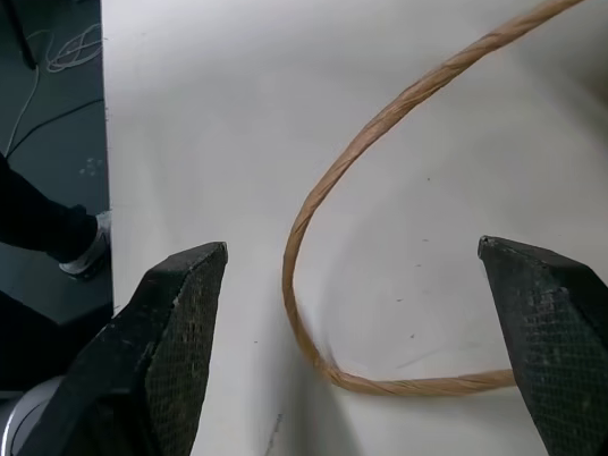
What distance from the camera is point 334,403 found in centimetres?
11.1

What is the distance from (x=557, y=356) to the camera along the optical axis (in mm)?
73

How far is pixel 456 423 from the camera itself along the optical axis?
0.101 m

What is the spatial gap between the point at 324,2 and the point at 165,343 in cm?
17.1

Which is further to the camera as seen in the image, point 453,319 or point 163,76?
point 163,76

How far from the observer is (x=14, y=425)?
0.844 feet

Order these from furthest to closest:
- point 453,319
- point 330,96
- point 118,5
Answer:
point 118,5 → point 330,96 → point 453,319

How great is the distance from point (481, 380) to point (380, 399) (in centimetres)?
2.4

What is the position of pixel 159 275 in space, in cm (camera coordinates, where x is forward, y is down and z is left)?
(8.0, 0.8, 2.6)

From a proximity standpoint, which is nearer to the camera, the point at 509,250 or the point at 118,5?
the point at 509,250

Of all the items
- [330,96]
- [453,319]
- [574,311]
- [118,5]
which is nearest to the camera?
[574,311]

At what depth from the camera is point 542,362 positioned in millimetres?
77

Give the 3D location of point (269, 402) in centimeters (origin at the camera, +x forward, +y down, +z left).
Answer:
(11.5, 4.4, 0.9)

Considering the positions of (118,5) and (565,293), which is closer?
(565,293)

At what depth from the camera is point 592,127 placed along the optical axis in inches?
5.09

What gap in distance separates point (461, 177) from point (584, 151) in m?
0.036

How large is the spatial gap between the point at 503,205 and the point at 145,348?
10.1cm

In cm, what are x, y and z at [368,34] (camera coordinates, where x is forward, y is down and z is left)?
(17.2, -7.5, -2.5)

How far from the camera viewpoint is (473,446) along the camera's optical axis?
0.097 m

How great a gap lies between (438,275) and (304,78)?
93mm

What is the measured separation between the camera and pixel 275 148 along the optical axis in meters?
0.156

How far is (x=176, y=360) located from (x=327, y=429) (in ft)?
0.177

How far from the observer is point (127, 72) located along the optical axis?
0.665 ft
